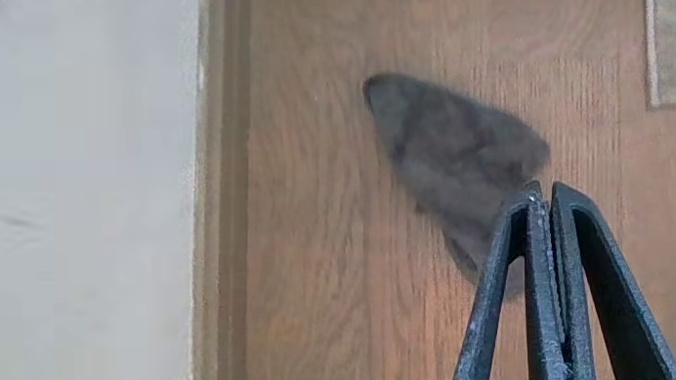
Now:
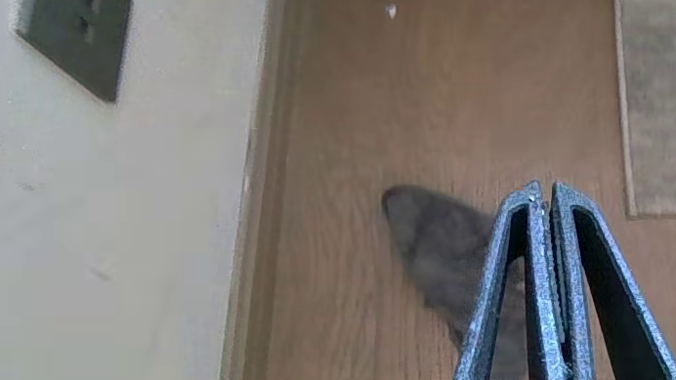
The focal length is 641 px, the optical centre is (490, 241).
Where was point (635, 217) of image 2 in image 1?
[656, 108]
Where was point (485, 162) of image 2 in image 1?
[484, 41]
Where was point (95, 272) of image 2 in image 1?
[6, 221]
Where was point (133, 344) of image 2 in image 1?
[75, 291]
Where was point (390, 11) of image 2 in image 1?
out of view
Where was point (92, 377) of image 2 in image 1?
[25, 341]
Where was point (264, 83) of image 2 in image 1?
out of view
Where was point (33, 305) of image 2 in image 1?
out of view
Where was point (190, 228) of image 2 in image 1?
[133, 141]
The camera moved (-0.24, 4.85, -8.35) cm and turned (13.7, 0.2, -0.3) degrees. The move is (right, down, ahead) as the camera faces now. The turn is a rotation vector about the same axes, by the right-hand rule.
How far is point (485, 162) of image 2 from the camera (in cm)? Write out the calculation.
Same point in image 1: (484, 41)
Lens distortion: small
With the camera's turn undone = (484, 41) rotated by (-13.7, -0.2, 0.3) degrees = (483, 200)
Disparity in y = 200 − 162 = 38 px
Pixels from centre = 200 − 241 = -41 px
Depth = (focal length × move down − pixels from centre × move ahead) / disparity = (641 × 4.85 − (-41) × (-8.35)) / 38 = (3108.85 − 342.35) / 38 = 2766.5 / 38 = 72.8 cm
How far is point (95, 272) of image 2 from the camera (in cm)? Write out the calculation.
Same point in image 1: (6, 221)
Lens distortion: small
With the camera's turn undone = (6, 221) rotated by (-13.7, -0.2, 0.3) degrees = (-8, 374)
Disparity in x = -8 − 95 = -103 px
Pixels from centre = -8 − 490 = -498 px
Depth = (focal length × move right − pixels from centre × move ahead) / disparity = (641 × (-0.24) − (-498) × (-8.35)) / (-103) = (-153.84 − 4158.3) / (-103) = -4312.14 / (-103) = 41.9 cm
